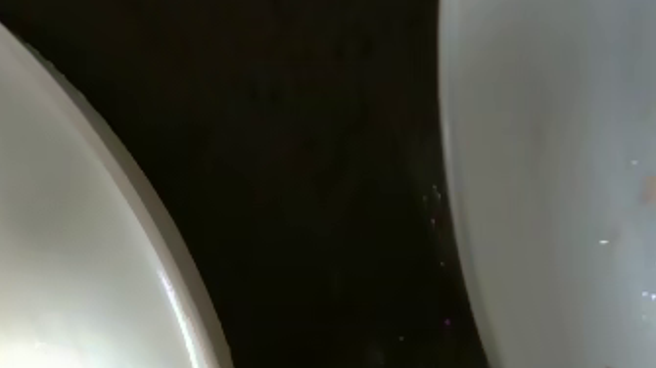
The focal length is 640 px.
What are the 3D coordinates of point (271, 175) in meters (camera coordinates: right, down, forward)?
(-0.009, -0.001, 0.095)

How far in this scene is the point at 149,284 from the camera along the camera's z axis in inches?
4.00

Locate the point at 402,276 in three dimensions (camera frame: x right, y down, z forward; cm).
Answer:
(1.0, 1.3, 9.2)

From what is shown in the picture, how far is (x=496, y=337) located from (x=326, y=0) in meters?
0.051

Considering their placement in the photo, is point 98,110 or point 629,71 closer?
point 629,71

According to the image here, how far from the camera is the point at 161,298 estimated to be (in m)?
0.101

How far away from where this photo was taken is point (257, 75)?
93mm

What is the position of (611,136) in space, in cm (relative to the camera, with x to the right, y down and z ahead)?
(3.1, -0.5, 7.5)

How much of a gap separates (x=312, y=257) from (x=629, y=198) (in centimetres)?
4.2

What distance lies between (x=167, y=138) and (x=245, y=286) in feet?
0.087

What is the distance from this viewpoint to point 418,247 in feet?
0.297

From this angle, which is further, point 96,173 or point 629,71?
point 96,173

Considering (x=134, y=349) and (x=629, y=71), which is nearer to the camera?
(x=629, y=71)

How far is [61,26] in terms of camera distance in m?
0.100

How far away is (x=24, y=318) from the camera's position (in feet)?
0.358

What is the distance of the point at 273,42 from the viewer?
0.092 meters

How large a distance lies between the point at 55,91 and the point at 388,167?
0.182 feet

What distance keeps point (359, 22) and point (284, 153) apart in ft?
0.069

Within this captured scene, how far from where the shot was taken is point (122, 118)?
0.100m

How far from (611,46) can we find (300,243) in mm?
47

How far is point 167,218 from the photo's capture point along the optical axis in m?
0.100
